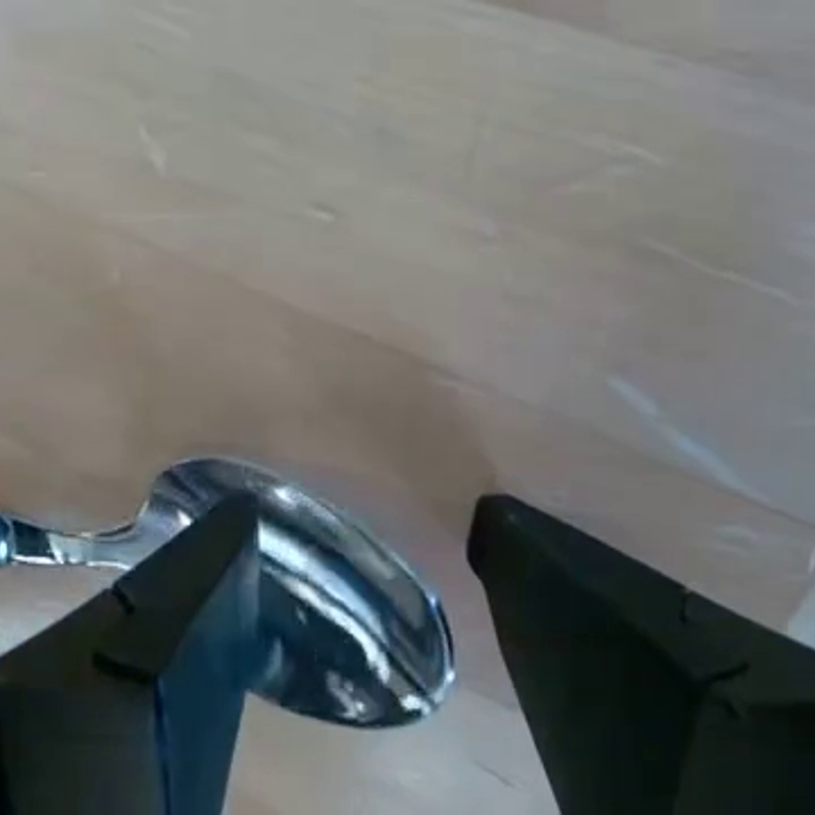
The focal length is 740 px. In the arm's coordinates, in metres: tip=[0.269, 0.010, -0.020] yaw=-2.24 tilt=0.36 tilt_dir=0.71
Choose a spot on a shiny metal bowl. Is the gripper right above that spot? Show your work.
Shiny metal bowl: pixel (318, 601)
Spot straight below the gripper: (384, 527)
Gap right in the image ~ -0.008 m
Gap up in the image ~ -0.010 m
Image right, in the arm's axes = (cos(yaw), sin(yaw)) = (cos(-2.24), sin(-2.24)) = (-0.620, -0.784)
Image up, in the arm's axes = (-sin(yaw), cos(yaw)) = (0.784, -0.620)
Move = gap right * image right + gap up * image up = -0.008 * (-0.620, -0.784) + (-0.010) * (0.784, -0.620) = (-0.003, 0.012) m
Goal = tip + move = (0.269, 0.010) + (-0.003, 0.012) = (0.266, 0.022) m
Distance to move = sqrt((-0.003)**2 + 0.012**2) = 0.012 m
Lined up (within 0.02 m)? 0.012 < 0.02, so yes
